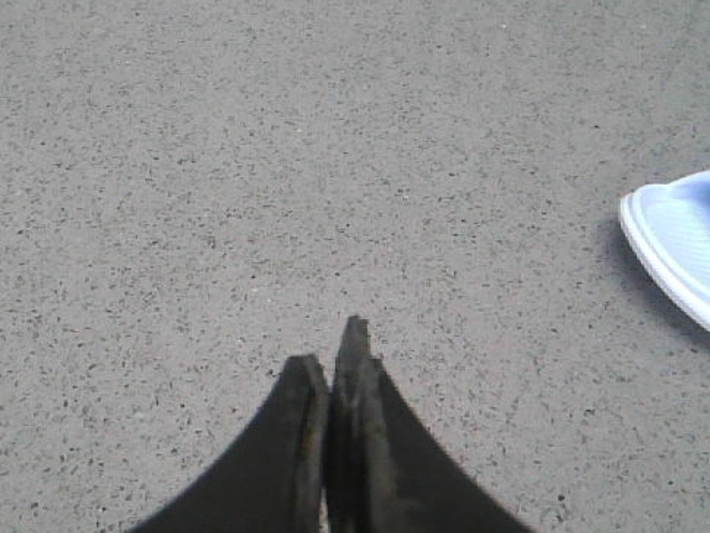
Q1. Please compare point column 204, row 213 and point column 340, row 25 and say which is nearer to the camera.
A1. Point column 204, row 213

Q2. Compute the depth of point column 573, row 524 in camera coordinates.
A2. ~27.8 centimetres

Q3. depth of point column 546, row 280
A3. ~34.9 centimetres

Q4. point column 79, row 173 or point column 363, row 423 nearer to camera
A4. Point column 363, row 423

Q5. distance camera point column 293, row 103
A5. ~42.7 centimetres

Q6. Compute the norm of the vector from point column 204, row 213 to point column 293, row 103.
A6. ~9.9 centimetres

Q7. In three-dimensional space, how far apart are point column 340, row 25 and point column 546, row 280?
A7. ~23.6 centimetres

Q8. how far is point column 79, row 173 from point column 573, row 524 in real life
A8. ~29.5 centimetres

